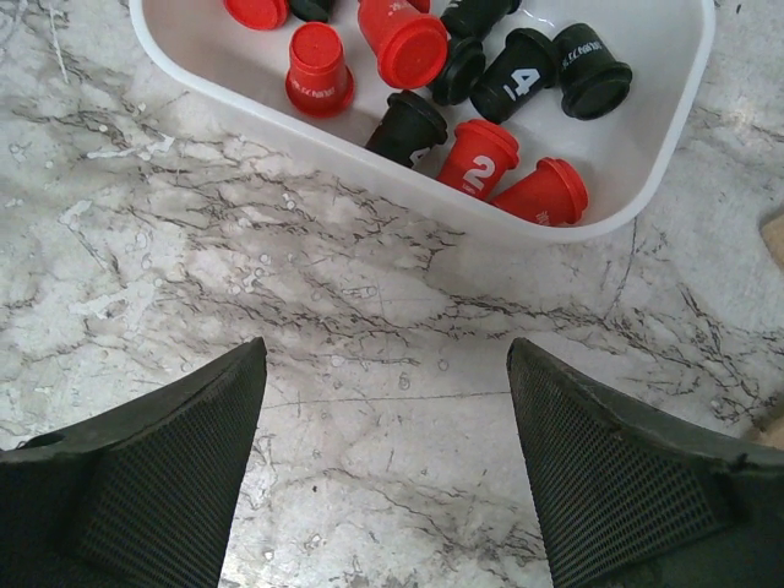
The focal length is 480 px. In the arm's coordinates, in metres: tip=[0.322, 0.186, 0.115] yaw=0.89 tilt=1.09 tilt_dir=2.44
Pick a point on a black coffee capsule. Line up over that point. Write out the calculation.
Black coffee capsule: at (594, 80)
Where the gripper would land: (377, 372)
Error right in the image ≈ 0.108 m
Error up in the image ≈ 0.143 m
Image right, in the arm's axes = (cos(yaw), sin(yaw)) = (cos(0.89), sin(0.89)) = (0.629, 0.777)
Image up, in the arm's axes = (-sin(yaw), cos(yaw)) = (-0.777, 0.629)
Move = error right × image right + error up × image up = 0.108 × (0.629, 0.777) + 0.143 × (-0.777, 0.629) = (-0.043, 0.174) m
Target = tip + move = (0.322, 0.186) + (-0.043, 0.174) = (0.279, 0.360) m
Length of the move = √((-0.043)² + 0.174²) = 0.179 m
Already lined up (within 0.02 m)? 0.179 ≥ 0.02, so no
